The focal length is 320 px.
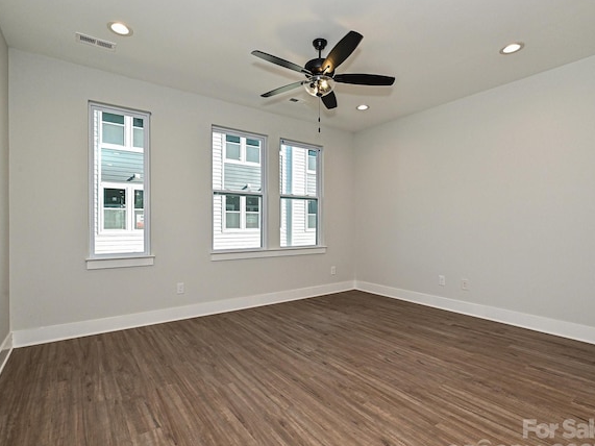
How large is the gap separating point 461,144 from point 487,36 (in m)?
1.65

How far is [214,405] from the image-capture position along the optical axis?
2105 millimetres

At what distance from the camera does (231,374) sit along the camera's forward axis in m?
2.55

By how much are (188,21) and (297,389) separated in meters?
3.06

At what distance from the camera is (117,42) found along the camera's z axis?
3.04 meters

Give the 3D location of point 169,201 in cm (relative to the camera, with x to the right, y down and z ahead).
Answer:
(-159, -26, 401)

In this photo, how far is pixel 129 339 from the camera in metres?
3.32

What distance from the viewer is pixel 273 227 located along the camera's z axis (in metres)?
4.92

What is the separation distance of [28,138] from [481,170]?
16.8ft

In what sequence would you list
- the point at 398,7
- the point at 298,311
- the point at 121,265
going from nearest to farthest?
1. the point at 398,7
2. the point at 121,265
3. the point at 298,311

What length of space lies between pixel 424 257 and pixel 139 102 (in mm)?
4337

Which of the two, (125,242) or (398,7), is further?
(125,242)

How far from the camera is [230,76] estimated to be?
3727mm

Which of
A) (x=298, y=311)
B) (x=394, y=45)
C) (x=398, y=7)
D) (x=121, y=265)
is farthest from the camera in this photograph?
(x=298, y=311)

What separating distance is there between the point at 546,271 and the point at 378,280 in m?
2.40

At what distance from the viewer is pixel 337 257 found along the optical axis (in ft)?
18.6

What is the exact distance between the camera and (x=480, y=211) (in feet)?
13.6

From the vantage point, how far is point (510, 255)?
387 cm

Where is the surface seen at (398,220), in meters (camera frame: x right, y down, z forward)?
(1.62, -0.04, 5.18)

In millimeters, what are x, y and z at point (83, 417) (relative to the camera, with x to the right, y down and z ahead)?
(-1327, 1208, 1971)

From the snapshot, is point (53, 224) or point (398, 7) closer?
point (398, 7)

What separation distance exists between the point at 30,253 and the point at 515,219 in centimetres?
527
